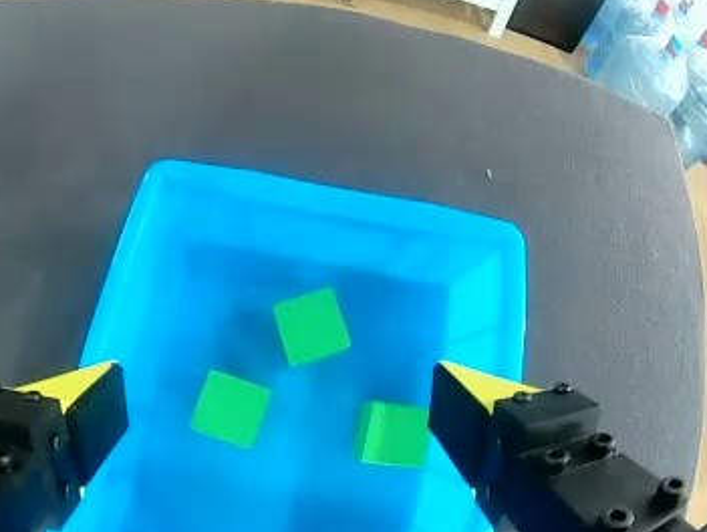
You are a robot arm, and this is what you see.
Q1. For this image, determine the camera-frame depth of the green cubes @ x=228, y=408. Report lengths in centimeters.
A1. It's about 17.3 centimeters away.

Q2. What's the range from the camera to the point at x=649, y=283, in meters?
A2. 0.265 meters, roughly.

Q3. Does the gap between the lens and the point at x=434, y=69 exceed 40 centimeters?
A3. Nope.

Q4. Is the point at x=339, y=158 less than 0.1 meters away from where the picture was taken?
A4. Nope.

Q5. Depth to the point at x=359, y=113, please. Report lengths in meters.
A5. The point at x=359, y=113 sits about 0.273 meters away.

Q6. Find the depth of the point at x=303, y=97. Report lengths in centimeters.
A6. Roughly 27.2 centimeters from the viewpoint.

